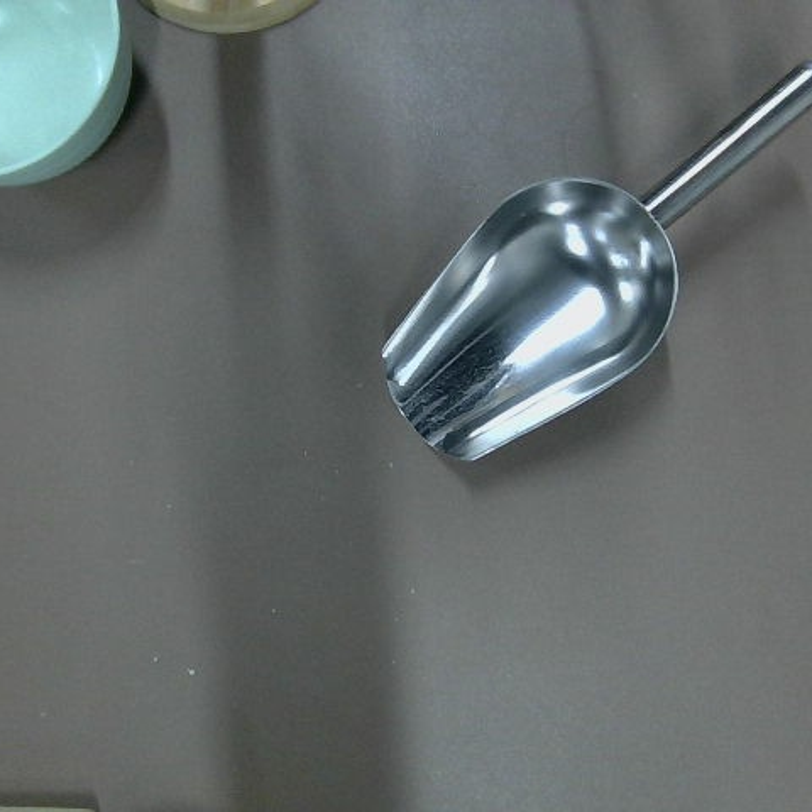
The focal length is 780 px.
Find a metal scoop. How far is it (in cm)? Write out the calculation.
Location: (552, 303)
Endpoints: (549, 181), (674, 305)
Size in pixels = √((674 − 549)² + (305 − 181)²) = 176 px
True size ≈ 7.9 cm
Distance = focal length × true size ÷ size in pixels = 780 × 7.9 ÷ 176 = 35.0 cm
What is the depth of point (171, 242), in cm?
40.8
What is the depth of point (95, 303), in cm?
40.8
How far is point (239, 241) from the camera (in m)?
0.405
